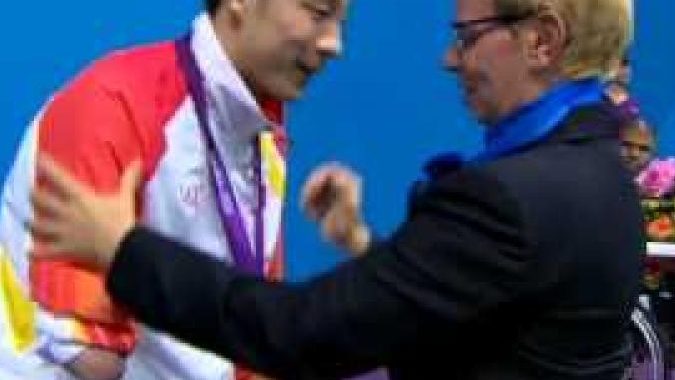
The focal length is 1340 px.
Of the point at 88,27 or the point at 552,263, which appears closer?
the point at 552,263

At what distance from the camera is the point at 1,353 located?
1.68 m

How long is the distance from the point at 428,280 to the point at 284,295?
0.44 ft

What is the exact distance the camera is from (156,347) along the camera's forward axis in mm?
1651

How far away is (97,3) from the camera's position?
11.1 ft

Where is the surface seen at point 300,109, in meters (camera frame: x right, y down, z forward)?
(-0.11, -0.25, 4.11)

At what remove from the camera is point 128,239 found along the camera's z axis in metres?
1.22

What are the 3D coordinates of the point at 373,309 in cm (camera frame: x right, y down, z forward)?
(3, 11, 123)

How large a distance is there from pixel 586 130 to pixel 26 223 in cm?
70

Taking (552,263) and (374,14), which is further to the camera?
(374,14)

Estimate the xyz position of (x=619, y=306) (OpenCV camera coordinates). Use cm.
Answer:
(29, 12, 140)

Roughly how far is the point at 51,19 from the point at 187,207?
1.78m

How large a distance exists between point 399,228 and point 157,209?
0.41 metres

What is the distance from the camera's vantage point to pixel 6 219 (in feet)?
5.56

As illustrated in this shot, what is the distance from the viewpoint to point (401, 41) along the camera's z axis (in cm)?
450

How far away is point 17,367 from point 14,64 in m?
1.66

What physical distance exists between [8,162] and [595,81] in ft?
6.81

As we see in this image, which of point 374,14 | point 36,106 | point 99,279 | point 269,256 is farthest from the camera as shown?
point 374,14

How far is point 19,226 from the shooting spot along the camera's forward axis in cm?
167

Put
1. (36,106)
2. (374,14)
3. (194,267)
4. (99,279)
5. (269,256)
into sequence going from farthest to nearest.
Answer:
(374,14) → (36,106) → (269,256) → (99,279) → (194,267)

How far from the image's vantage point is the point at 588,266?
4.34ft

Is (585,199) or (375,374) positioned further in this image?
(375,374)

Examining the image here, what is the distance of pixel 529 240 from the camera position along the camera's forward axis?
1.26 m
